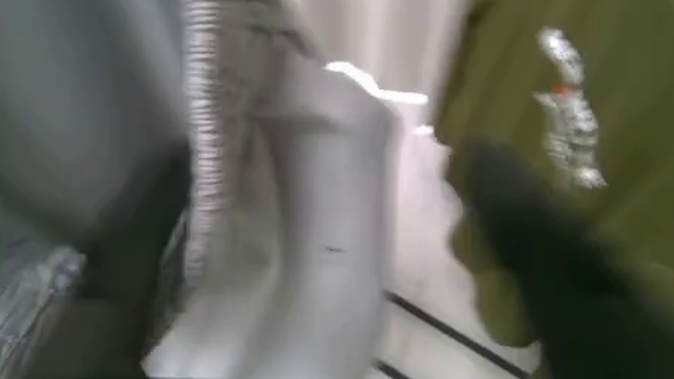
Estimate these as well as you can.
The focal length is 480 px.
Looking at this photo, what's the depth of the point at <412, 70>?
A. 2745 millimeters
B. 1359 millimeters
B. 1359 millimeters
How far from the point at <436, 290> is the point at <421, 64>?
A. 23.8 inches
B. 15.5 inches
A. 23.8 inches
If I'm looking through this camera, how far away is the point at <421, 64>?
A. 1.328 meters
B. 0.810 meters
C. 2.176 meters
A. 1.328 meters
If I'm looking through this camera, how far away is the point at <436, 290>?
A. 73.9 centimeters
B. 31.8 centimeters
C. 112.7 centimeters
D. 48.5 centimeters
C. 112.7 centimeters
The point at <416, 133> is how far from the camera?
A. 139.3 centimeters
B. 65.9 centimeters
A. 139.3 centimeters
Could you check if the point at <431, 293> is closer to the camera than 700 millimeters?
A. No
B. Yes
A. No
